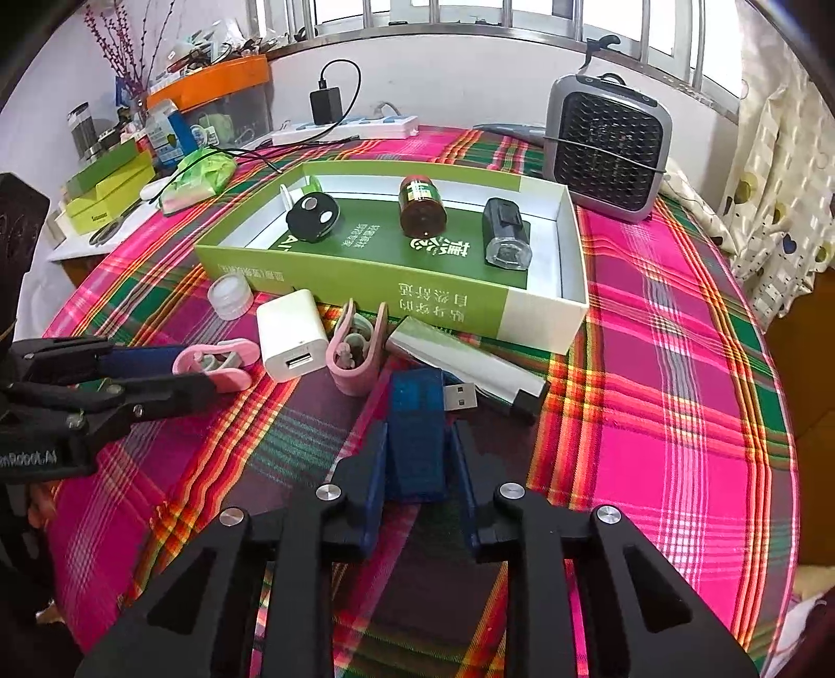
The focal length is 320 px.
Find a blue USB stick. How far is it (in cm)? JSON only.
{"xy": [417, 411], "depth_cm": 11.7}
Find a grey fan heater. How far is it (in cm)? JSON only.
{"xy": [608, 146], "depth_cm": 19.5}
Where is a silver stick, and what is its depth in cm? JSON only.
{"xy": [464, 359], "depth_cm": 13.9}
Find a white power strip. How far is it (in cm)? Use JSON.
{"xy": [346, 127], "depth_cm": 40.4}
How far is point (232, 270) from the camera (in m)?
0.179
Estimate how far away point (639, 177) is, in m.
0.198
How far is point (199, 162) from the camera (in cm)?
30.2
